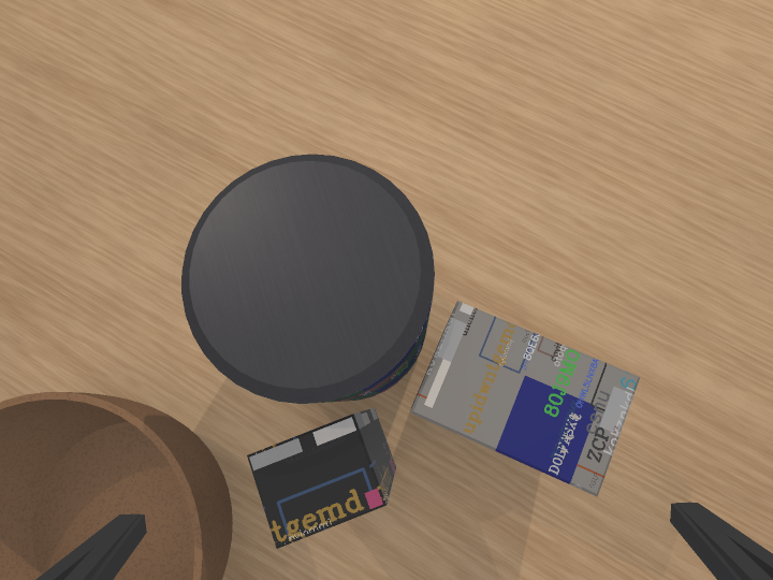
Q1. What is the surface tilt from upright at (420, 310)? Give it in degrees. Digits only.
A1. 45

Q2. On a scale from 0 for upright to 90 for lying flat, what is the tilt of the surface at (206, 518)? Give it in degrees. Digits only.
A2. 1

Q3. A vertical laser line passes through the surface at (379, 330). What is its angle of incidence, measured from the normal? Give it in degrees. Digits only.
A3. 0

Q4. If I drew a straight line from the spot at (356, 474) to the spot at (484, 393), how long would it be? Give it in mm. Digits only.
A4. 45

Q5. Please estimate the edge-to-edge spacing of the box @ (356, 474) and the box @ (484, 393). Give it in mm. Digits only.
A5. 16

